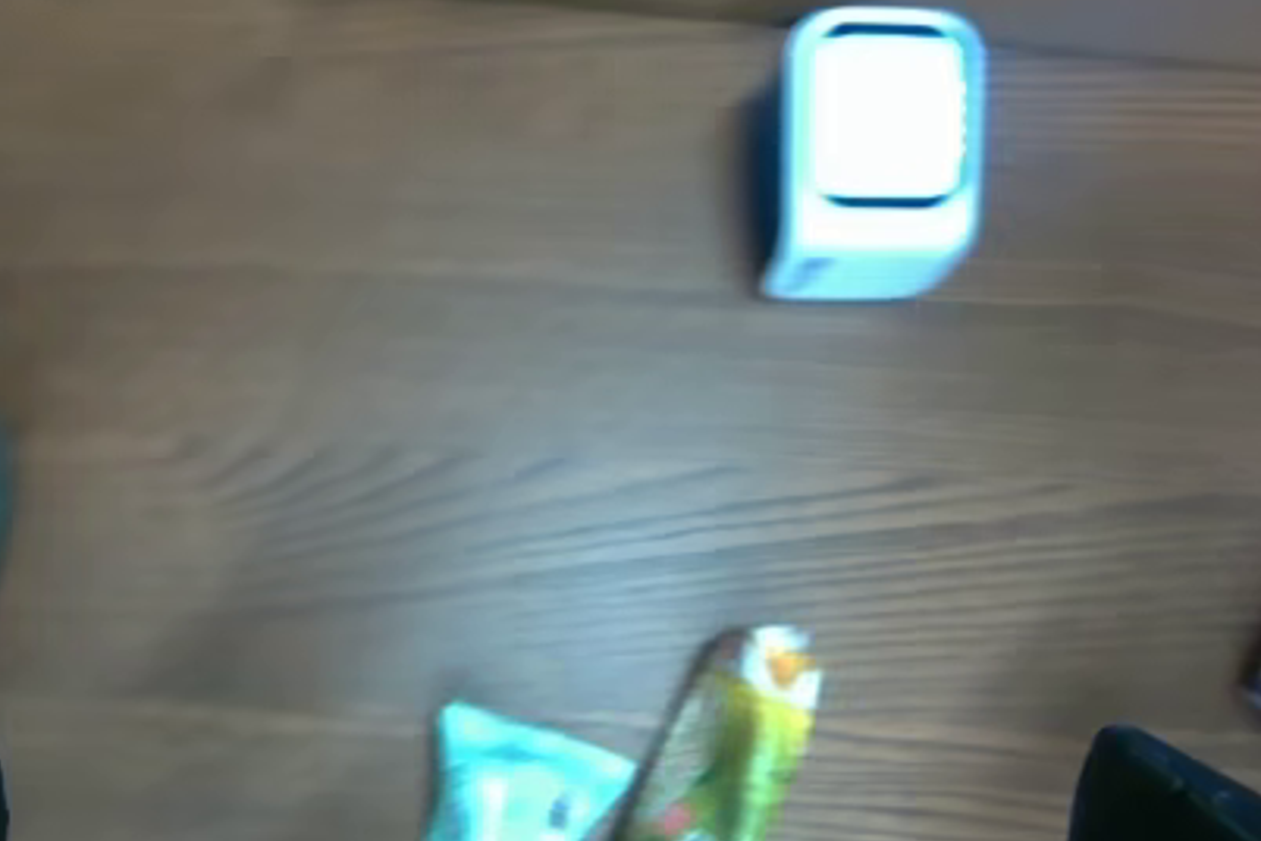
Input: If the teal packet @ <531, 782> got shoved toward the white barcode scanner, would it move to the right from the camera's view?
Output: yes
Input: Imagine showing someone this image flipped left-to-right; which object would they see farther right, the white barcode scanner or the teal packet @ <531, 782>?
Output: the teal packet
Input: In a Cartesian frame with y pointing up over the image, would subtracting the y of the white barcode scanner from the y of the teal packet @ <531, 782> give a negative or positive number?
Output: negative
